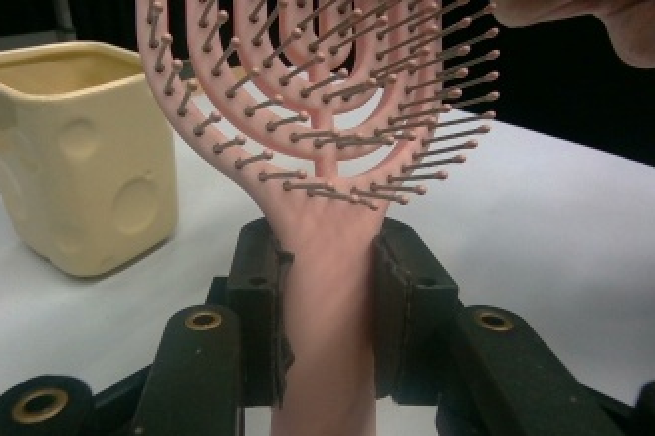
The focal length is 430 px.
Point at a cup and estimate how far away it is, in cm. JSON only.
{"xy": [74, 158], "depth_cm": 20.1}
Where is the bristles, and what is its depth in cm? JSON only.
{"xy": [329, 110], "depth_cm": 8.6}
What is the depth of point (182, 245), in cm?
28.3
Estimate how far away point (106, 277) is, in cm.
25.4
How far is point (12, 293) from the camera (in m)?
0.238
